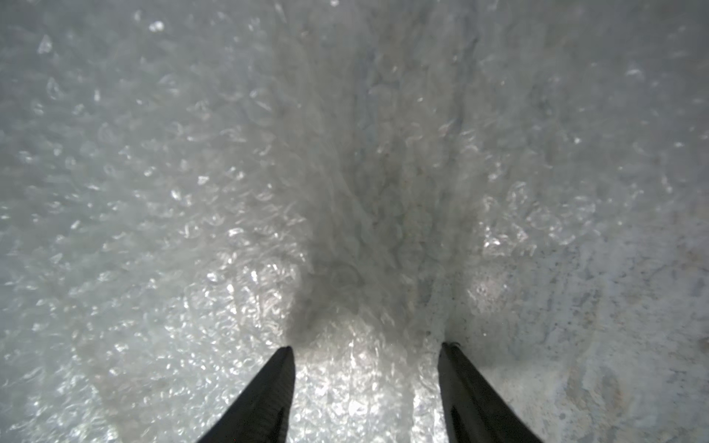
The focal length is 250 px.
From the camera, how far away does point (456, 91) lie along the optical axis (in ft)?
0.254

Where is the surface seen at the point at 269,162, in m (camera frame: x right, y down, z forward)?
(-0.031, -0.019, 0.087)

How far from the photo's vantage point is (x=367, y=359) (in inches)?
3.93

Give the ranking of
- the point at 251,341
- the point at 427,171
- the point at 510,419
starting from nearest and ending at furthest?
the point at 510,419 → the point at 427,171 → the point at 251,341

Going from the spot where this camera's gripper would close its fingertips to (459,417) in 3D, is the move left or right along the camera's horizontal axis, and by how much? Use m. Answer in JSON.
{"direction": "right", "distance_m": 0.031}

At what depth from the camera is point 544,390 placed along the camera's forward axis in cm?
9.7

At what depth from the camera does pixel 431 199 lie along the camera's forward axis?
0.279 ft

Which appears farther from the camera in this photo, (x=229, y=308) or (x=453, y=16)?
(x=229, y=308)

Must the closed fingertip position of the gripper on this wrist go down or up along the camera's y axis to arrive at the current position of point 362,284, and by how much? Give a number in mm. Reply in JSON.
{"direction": "up", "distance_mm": 28}

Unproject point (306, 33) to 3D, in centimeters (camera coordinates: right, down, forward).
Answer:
(-1.6, -5.4, 7.8)

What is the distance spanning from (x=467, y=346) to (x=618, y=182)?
0.071 meters

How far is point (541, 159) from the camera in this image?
0.079 metres

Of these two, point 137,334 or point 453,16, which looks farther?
point 137,334

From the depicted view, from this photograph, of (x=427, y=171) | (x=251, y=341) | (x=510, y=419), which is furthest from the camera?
(x=251, y=341)

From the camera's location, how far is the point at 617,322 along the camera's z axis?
8.9 centimetres

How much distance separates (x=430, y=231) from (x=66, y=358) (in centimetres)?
17.3

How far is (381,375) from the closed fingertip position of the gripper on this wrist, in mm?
13

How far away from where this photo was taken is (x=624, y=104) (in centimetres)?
7.4

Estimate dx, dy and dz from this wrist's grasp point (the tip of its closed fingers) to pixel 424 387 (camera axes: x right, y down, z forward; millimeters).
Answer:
(26, 12, 5)

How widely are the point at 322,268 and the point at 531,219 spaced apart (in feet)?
0.243

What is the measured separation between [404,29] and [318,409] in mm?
138

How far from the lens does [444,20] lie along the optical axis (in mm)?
74

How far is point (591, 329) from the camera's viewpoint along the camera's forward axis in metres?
0.091

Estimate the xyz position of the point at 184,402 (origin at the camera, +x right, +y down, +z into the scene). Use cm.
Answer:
(-8.0, 7.9, 11.5)

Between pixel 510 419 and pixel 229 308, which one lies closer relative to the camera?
pixel 510 419

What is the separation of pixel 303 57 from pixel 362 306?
0.273ft
